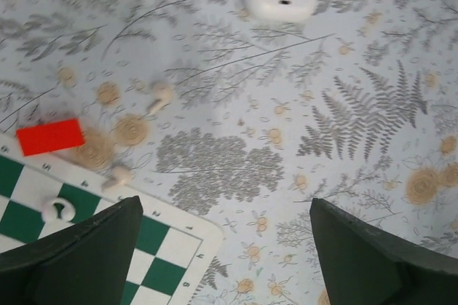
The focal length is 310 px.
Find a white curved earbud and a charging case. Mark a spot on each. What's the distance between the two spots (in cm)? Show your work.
White curved earbud: at (49, 210), depth ≈ 29.2 cm
Charging case: at (285, 4), depth ≈ 27.6 cm
Difference across the image ≈ 28.6 cm
Depth difference = 29.2 − 27.6 = 1.6 cm
Total distance = √(difference across the image² + depth difference²) = √(28.6² + 1.6²) = 28.6 cm
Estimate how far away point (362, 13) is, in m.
0.308
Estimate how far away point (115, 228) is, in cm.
11.6
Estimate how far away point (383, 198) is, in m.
0.362
